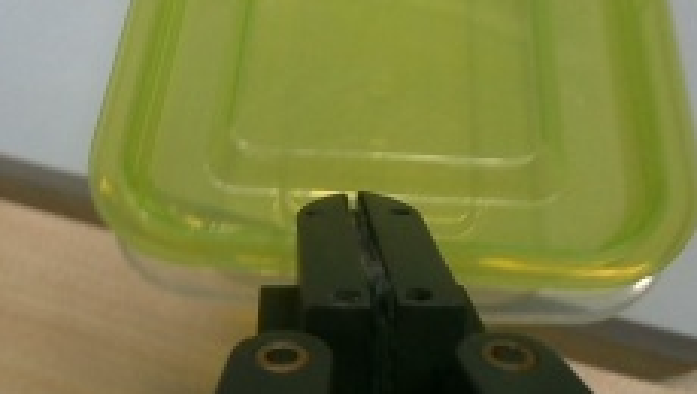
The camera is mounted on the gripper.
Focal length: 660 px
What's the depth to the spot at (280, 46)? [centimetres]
The spot at (280, 46) sits about 20.3 centimetres away.
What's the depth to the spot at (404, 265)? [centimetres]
The spot at (404, 265) sits about 8.9 centimetres away.
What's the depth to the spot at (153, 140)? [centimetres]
The spot at (153, 140) sits about 18.7 centimetres away.
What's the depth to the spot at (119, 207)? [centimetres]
The spot at (119, 207) sits about 17.1 centimetres away.
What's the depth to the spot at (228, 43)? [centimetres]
The spot at (228, 43) sits about 20.3 centimetres away.
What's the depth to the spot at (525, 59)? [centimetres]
The spot at (525, 59) sits about 20.3 centimetres away.
